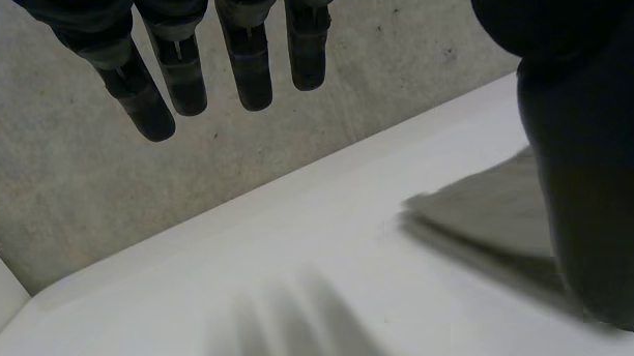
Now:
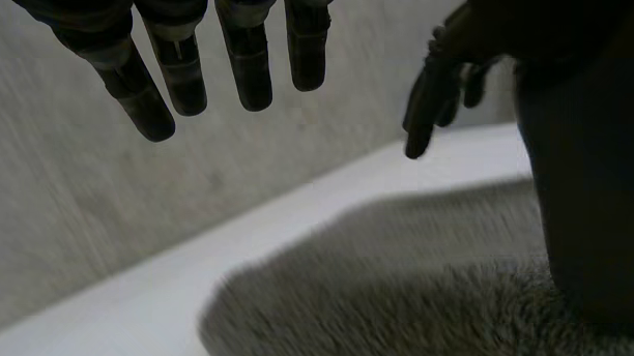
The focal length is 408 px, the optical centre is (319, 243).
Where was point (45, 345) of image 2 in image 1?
[328, 182]
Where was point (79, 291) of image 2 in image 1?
[334, 150]
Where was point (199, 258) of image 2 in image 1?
[441, 124]
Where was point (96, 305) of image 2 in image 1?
[357, 158]
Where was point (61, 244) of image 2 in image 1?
[325, 109]
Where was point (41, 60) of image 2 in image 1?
out of view
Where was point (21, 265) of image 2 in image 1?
[297, 124]
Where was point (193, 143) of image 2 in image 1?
[434, 15]
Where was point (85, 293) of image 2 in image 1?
[340, 151]
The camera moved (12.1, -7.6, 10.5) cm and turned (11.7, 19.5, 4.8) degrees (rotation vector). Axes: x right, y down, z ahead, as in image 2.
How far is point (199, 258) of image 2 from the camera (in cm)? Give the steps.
In image 1: (441, 124)
Lens distortion: small
With the camera's turn undone = (441, 124) rotated by (-11.7, -19.5, -4.8) degrees = (290, 210)
Parallax in x = 290 - 199 = 91 px
Pixels from centre = 290 - 319 = -29 px
Depth = (focal length * move right - pixels from centre * move ahead) / parallax = (408 * 12.1 - (-29) * 10.5) / 91 = (4936.8 - (-304.5)) / 91 = 5241.3 / 91 = 57.6 cm
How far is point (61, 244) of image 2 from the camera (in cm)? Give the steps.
In image 1: (325, 109)
Lens distortion: small
With the camera's turn undone = (325, 109) rotated by (-11.7, -19.5, -4.8) degrees = (176, 198)
Parallax in x = 176 - 61 = 115 px
Pixels from centre = 176 - 319 = -143 px
Depth = (focal length * move right - pixels from centre * move ahead) / parallax = (408 * 12.1 - (-143) * 10.5) / 115 = (4936.8 - (-1501.5)) / 115 = 6438.3 / 115 = 56.0 cm
